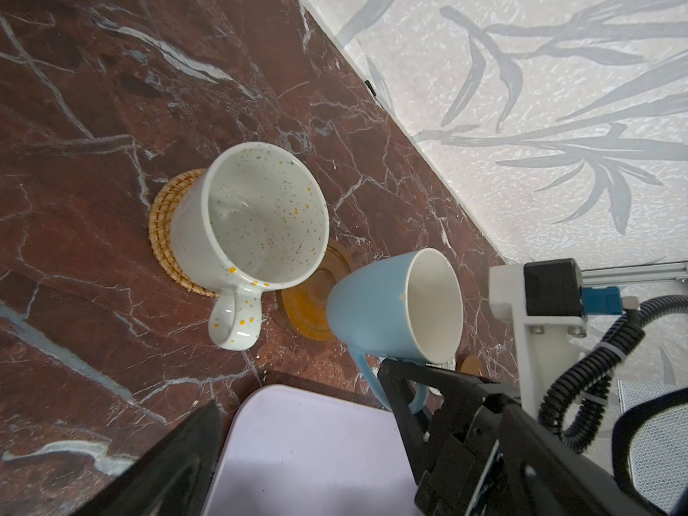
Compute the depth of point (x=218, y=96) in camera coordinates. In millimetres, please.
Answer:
284 millimetres
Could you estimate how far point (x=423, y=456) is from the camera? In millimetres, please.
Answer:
172 millimetres
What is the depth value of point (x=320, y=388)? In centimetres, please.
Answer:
32.0 centimetres
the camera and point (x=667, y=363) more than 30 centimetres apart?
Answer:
Yep
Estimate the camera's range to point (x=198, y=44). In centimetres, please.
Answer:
27.8 centimetres
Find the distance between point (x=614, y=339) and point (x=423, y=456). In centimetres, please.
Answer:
11.9 centimetres
